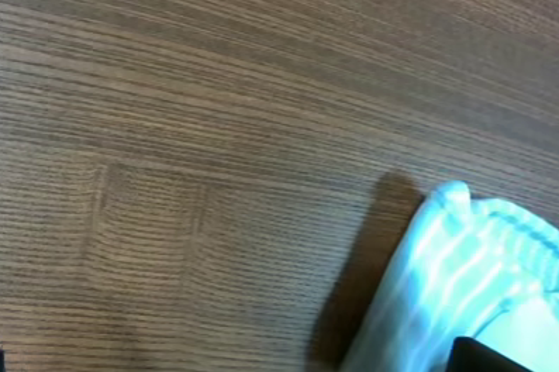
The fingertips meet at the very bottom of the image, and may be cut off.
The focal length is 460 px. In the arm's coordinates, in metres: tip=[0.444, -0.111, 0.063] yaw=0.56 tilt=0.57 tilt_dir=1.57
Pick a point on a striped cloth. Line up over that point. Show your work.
Striped cloth: pixel (483, 258)
Going straight down, the gripper lands at: (160, 294)
Offset right in the picture ≈ 0.123 m
Offset up in the picture ≈ 0.012 m
Picture right, in the arm's axes = (cos(yaw), sin(yaw)) = (cos(0.56), sin(0.56)) = (0.847, 0.531)
Picture up, in the arm's axes = (-sin(yaw), cos(yaw)) = (-0.531, 0.847)
Move = offset right · picture right + offset up · picture up = 0.123 · (0.847, 0.531) + 0.012 · (-0.531, 0.847) = (0.098, 0.075) m
Target = tip + move = (0.444, -0.111) + (0.098, 0.075) = (0.542, -0.036) m
Length of the move = √(0.098² + 0.075²) = 0.123 m
Lined up to begin with (within 0.02 m)? 0.123 ≥ 0.02, so no
